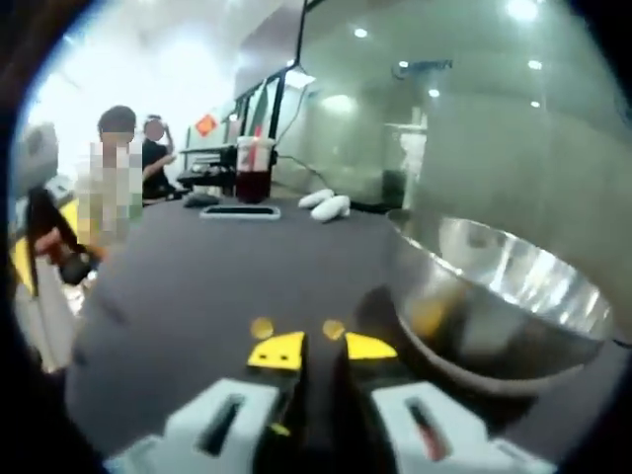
Distance of point (354, 239) relative to point (287, 163)?
A) 32.6 cm
B) 58.2 cm
C) 104.0 cm
D) 18.3 cm
Answer:
C) 104.0 cm
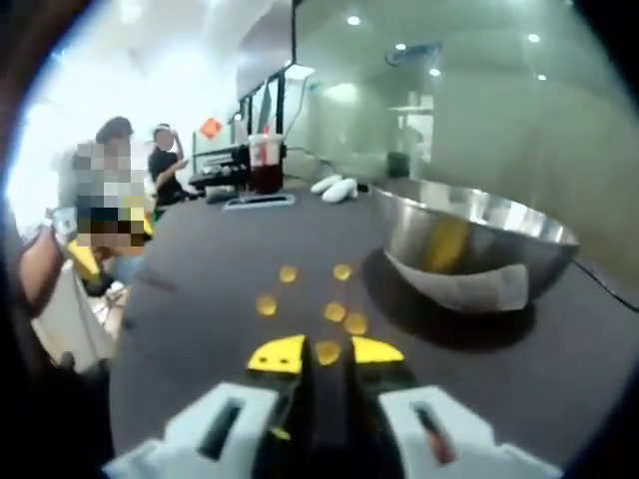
Distance of point (192, 150) relative to point (188, 139)?
A) 23.6 cm
B) 44.8 cm
C) 12.4 cm
Answer:
A) 23.6 cm
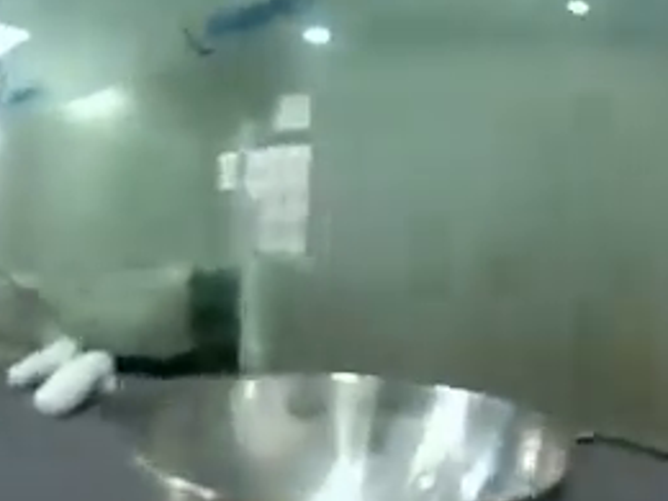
Distance of point (394, 435) relative to point (384, 119)?
A) 171.2 cm
B) 46.2 cm
C) 24.0 cm
D) 88.9 cm
Answer:
B) 46.2 cm
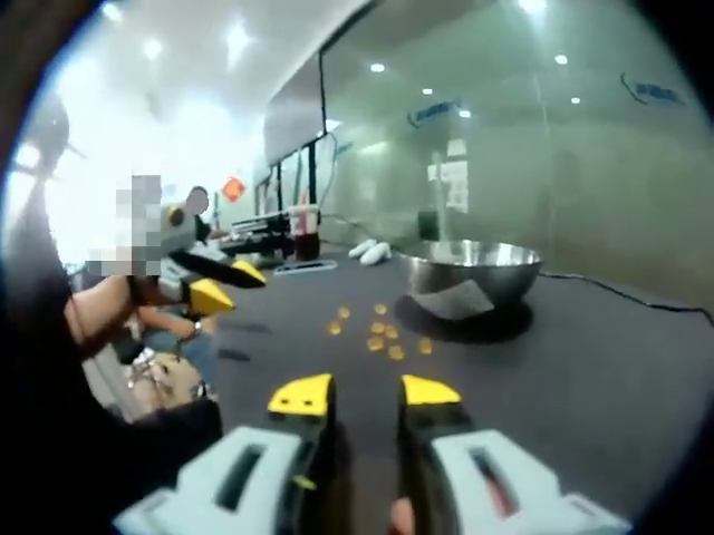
Distance of point (373, 390) relative to point (326, 188)?
A) 93.2 cm
B) 147.4 cm
Answer:
B) 147.4 cm
